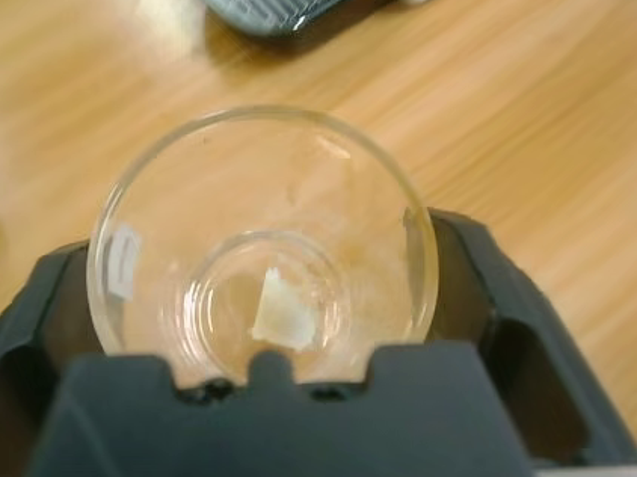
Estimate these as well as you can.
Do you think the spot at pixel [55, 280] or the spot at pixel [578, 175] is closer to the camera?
the spot at pixel [55, 280]
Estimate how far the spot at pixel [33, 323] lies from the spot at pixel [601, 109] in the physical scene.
10.9 in
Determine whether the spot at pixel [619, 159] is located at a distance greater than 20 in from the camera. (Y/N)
N
